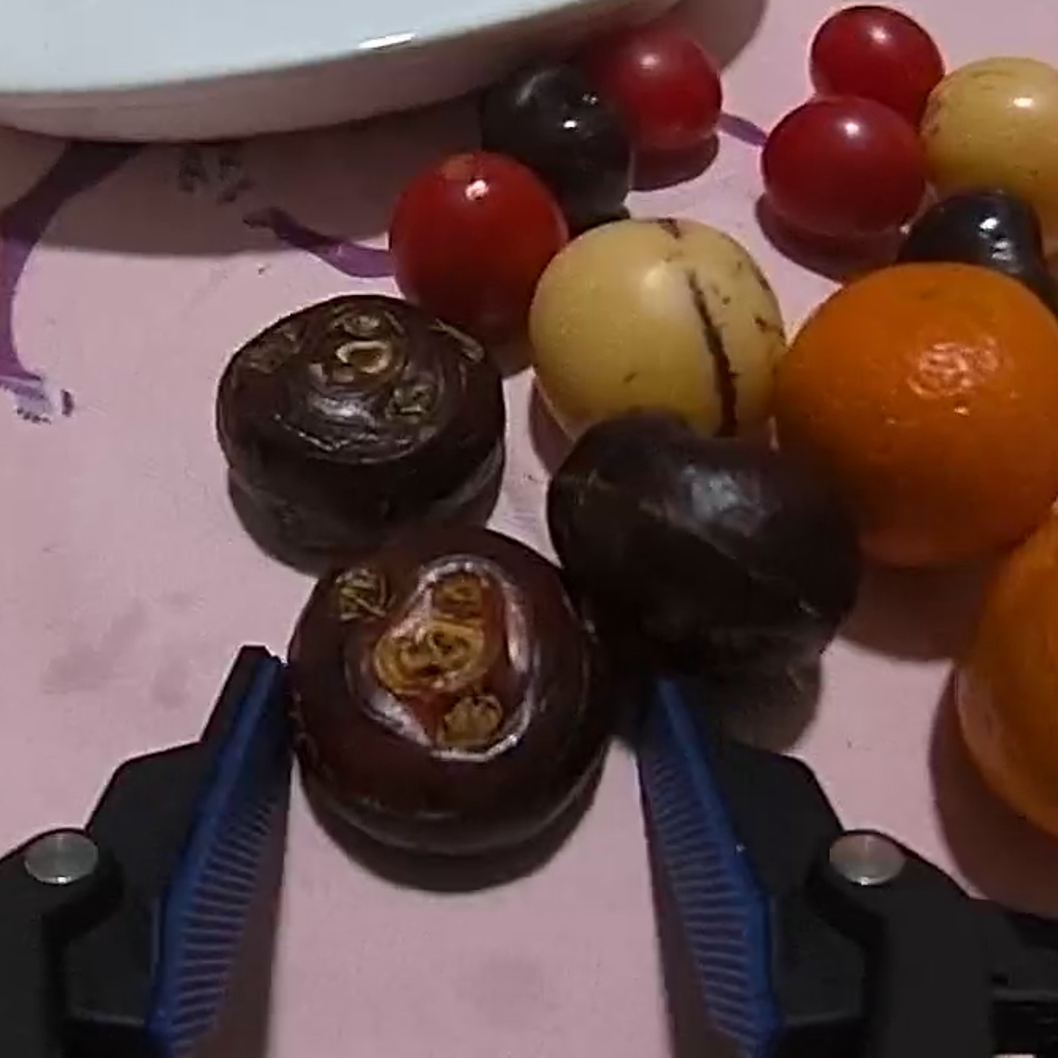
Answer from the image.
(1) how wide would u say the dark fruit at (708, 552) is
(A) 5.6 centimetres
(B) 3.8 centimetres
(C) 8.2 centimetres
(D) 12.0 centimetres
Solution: (B) 3.8 centimetres
